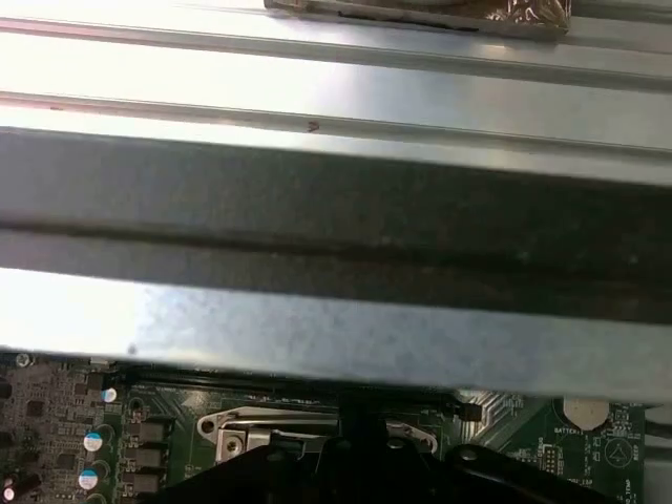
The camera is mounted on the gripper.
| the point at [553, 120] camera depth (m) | 0.22 |
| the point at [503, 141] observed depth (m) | 0.22 |
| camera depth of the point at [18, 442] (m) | 0.18 |
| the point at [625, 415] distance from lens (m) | 0.18 |
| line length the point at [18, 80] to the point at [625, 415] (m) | 0.33 |
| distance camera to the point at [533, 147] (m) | 0.22 |
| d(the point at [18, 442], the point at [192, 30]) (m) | 0.21 |
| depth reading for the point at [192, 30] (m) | 0.22 |
